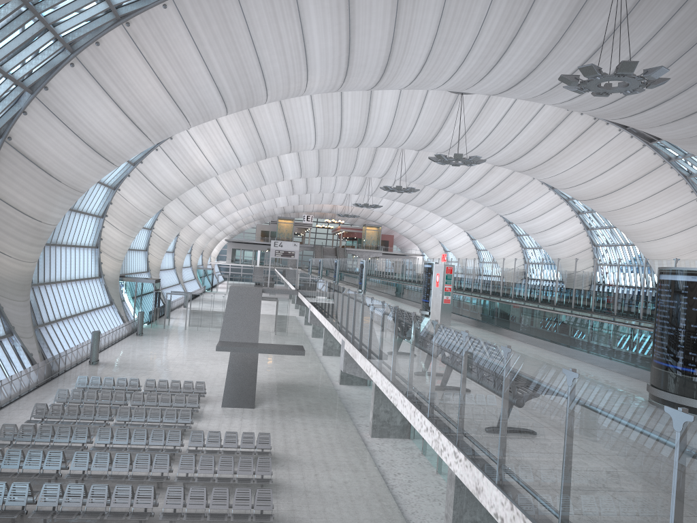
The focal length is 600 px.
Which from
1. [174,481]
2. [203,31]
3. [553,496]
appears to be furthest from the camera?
[203,31]

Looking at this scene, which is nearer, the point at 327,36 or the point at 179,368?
the point at 327,36

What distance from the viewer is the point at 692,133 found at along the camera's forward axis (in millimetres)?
34413

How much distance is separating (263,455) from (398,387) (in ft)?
40.6

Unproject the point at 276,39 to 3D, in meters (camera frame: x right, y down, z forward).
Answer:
(-3.13, -9.58, 26.09)

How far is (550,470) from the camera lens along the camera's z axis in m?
3.79

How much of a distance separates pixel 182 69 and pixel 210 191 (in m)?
37.8

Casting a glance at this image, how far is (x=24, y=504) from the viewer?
45.9 ft

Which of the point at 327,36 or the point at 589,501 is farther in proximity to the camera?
the point at 327,36

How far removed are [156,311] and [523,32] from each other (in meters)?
36.7

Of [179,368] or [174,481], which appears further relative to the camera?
[179,368]

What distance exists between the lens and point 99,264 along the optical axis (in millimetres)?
45043

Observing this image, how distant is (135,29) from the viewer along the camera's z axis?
77.1 feet

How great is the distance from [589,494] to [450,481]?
37.2ft

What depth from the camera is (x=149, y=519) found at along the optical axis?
48.3 feet

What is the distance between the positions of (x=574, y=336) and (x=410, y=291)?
47.4 feet

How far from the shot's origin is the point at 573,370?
11.9 feet

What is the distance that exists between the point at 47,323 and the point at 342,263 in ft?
114

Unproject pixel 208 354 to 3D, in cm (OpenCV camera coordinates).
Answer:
(-918, 610, 3962)

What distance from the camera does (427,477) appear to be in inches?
769

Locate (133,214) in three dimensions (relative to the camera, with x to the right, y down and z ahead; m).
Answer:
(-16.20, -3.56, 45.38)

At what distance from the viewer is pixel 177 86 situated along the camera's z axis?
26.6m

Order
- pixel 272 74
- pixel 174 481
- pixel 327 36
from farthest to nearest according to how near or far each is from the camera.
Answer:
pixel 272 74
pixel 327 36
pixel 174 481
